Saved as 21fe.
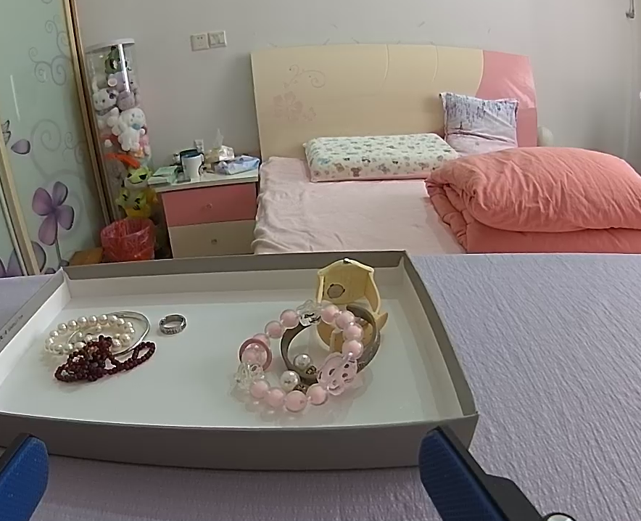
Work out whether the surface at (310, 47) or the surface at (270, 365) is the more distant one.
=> surface at (310, 47)
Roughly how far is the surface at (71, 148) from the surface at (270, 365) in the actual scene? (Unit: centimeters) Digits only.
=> 205.6
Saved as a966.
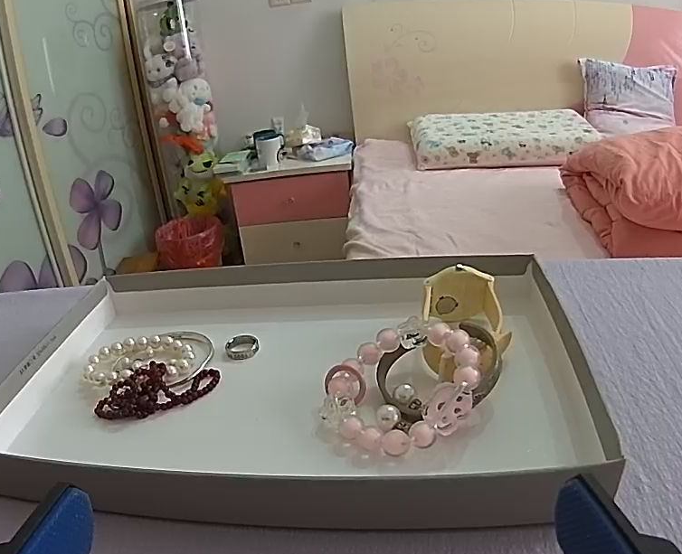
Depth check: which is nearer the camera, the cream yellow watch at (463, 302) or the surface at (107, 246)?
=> cream yellow watch at (463, 302)
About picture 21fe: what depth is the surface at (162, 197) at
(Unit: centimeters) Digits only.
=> 194.7
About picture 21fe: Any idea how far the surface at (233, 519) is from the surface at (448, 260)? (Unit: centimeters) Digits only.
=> 34.0
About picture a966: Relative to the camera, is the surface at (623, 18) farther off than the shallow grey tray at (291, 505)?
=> yes
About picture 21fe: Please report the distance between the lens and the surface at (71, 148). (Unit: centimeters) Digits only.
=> 187.9
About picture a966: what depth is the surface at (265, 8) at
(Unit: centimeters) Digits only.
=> 206.6
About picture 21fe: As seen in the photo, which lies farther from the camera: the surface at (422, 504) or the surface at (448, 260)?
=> surface at (448, 260)
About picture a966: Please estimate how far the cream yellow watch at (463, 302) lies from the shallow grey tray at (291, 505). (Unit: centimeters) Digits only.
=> 18.8
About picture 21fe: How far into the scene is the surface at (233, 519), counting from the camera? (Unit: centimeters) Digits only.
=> 18.7
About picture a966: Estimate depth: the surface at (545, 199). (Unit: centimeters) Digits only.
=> 148.0
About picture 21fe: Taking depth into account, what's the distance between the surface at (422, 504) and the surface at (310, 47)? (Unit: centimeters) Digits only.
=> 215.8
